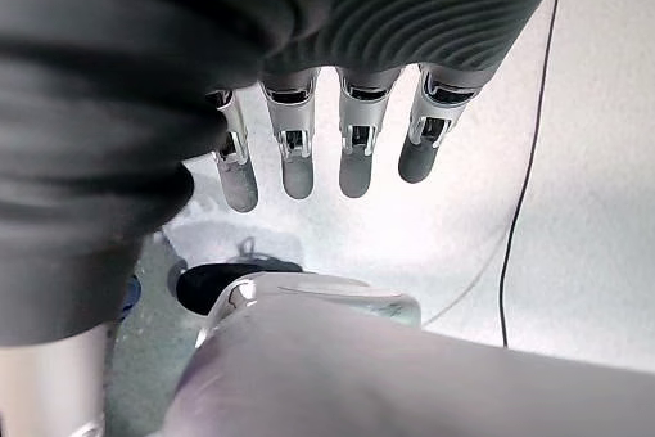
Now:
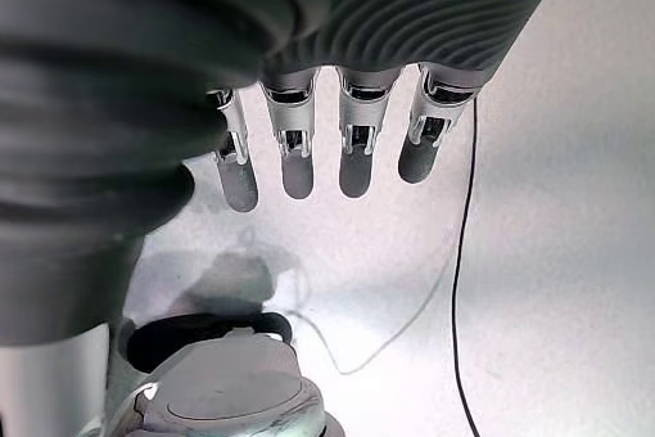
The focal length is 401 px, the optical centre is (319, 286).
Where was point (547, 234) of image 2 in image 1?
[595, 243]
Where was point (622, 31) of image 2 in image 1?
out of view
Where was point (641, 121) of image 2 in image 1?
out of view
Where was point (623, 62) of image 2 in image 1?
out of view
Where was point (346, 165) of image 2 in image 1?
on the gripper
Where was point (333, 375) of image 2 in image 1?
hidden
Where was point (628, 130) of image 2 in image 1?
out of view
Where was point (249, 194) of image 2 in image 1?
on the gripper
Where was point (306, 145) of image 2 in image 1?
on the gripper
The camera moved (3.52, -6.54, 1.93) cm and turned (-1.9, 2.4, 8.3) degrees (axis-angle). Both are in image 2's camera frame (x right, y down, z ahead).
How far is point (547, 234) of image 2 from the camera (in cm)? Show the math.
Same point in image 1: (595, 243)
Lens distortion: small
With the camera's turn undone = (595, 243) rotated by (1.9, -2.4, -8.3) degrees = (563, 193)
Parallax in y = 193 - 234 = -41 px
Pixels from centre = 193 - 286 = -93 px
Depth = (focal length · move down - pixels from centre · move ahead) / parallax = (401 · (-6.54) - (-93) · 1.93) / (-41) = (-2622.54 - (-179.49)) / (-41) = -2443.05 / (-41) = 59.6 cm
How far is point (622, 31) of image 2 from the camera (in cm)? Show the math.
Same point in image 1: out of view, so can't triangulate
Estimated depth ≈ 61.4 cm
